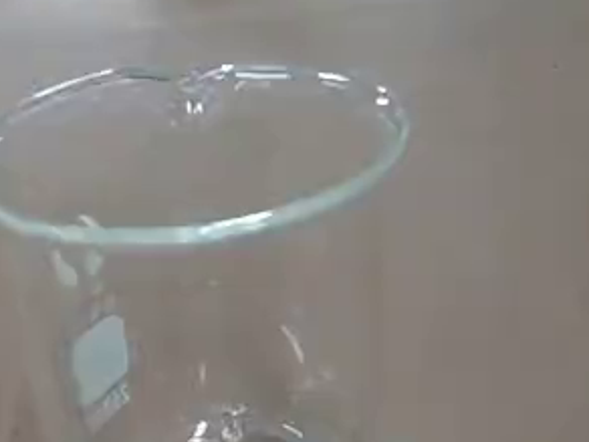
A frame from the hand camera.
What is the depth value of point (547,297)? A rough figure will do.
Roughly 25 centimeters.
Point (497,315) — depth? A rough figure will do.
Roughly 25 centimeters.
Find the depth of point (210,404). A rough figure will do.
Roughly 21 centimeters.
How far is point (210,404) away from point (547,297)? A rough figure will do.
Roughly 11 centimeters.
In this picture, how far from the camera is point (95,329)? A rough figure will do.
Roughly 23 centimeters.
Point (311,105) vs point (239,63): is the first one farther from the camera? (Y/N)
N.
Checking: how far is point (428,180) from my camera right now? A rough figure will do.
Roughly 33 centimeters.
